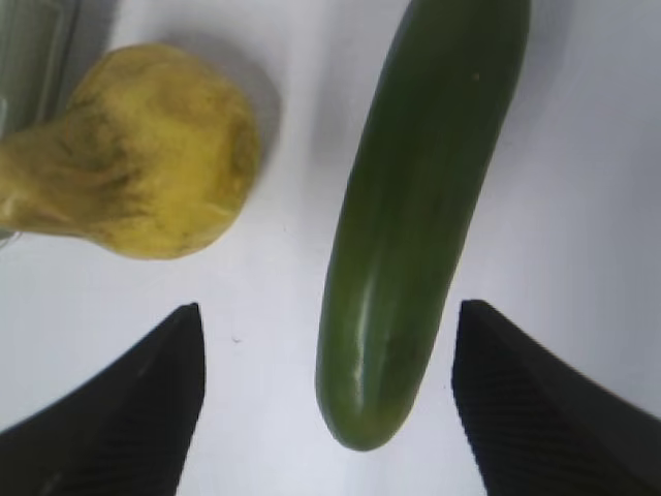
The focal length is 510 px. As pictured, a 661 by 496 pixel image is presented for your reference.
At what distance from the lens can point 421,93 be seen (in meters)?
0.155

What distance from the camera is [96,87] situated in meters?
0.152

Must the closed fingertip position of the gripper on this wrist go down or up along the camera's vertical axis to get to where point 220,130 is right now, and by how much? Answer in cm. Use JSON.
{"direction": "up", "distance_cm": 5.6}

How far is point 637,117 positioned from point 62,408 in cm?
19.1

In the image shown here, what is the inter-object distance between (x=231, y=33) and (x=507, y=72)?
10.5 centimetres

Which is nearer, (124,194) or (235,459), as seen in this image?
(124,194)

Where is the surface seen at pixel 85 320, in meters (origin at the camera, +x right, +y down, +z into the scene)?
(-0.112, 0.042, 0.232)

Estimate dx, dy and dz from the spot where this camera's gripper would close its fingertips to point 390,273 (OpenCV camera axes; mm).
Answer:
(20, -11, 43)

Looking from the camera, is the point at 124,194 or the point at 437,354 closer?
the point at 124,194

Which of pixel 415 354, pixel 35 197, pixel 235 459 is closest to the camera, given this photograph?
pixel 35 197

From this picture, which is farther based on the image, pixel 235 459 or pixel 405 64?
pixel 235 459

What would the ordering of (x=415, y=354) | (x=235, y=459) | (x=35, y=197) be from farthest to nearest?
(x=235, y=459), (x=415, y=354), (x=35, y=197)

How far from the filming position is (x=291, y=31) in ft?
0.633

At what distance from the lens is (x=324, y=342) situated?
17.9cm

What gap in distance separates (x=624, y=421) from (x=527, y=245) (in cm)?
12.7

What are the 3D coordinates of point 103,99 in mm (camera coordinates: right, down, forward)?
(-66, -37, 148)

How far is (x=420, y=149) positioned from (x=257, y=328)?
10.9 centimetres

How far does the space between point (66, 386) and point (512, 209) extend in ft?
0.705

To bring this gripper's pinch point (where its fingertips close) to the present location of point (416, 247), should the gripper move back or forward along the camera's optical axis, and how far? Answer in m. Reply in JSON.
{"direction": "forward", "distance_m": 0.043}

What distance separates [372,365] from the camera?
0.561 feet

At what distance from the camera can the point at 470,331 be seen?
0.108 metres

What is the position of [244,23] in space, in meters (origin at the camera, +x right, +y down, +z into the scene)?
(-0.034, -0.079, 0.196)

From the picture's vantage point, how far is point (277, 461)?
0.229 metres

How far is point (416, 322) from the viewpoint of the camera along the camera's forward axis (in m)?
0.173

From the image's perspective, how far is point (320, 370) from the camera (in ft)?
0.607

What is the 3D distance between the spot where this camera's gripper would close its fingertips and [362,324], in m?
0.048

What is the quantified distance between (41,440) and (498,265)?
0.166 meters
